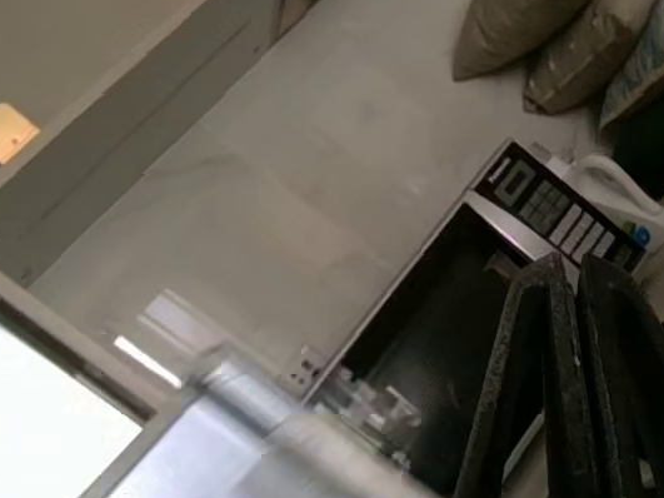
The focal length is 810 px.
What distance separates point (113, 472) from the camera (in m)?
0.775

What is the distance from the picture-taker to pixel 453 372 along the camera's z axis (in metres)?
1.046

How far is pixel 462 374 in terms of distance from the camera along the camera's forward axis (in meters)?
1.045

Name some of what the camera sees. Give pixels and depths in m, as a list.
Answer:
- microwave (453,329): 1.078 m

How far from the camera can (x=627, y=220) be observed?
1200 mm
